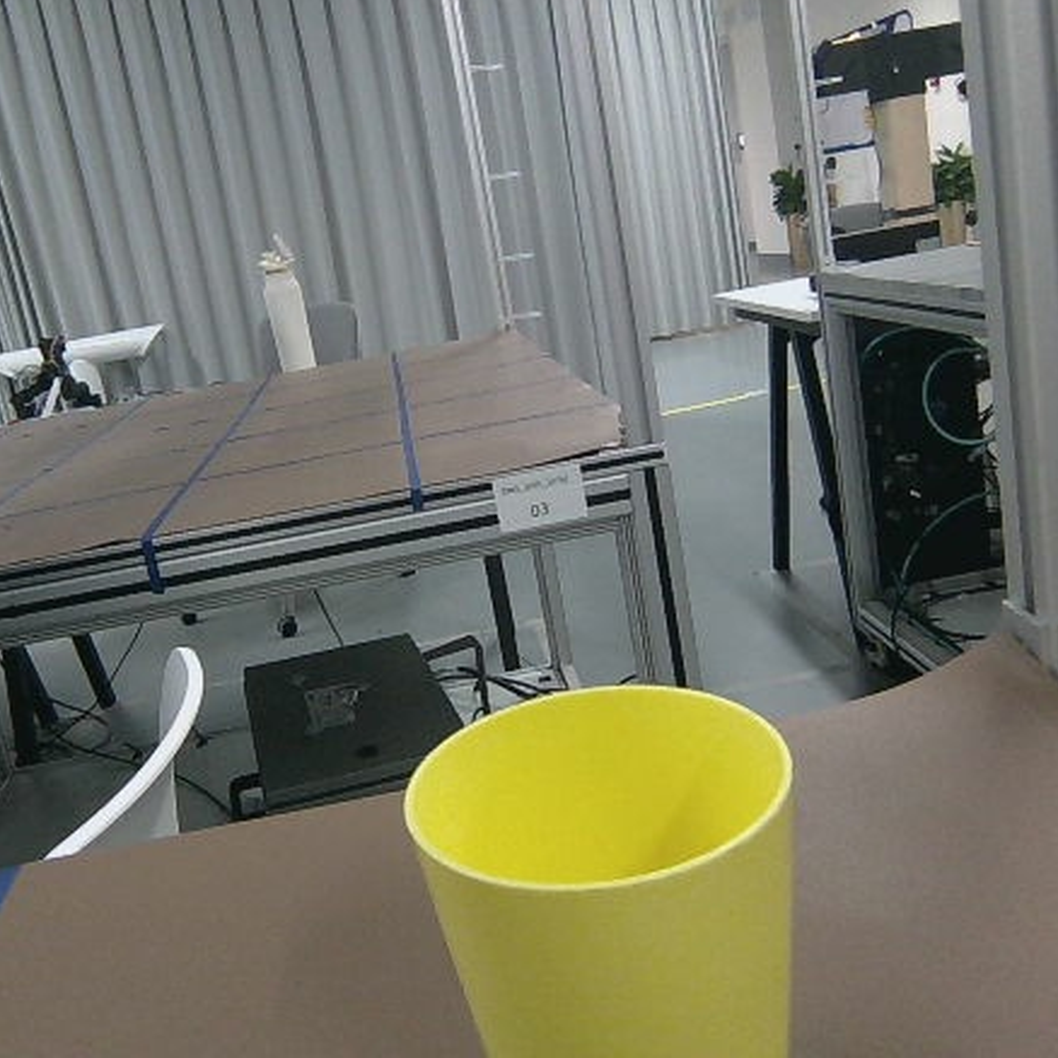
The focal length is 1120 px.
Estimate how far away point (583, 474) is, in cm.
101.7
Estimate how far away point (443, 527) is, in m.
1.01
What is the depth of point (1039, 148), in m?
0.35
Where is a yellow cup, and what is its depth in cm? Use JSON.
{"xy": [600, 829], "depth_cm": 26.4}
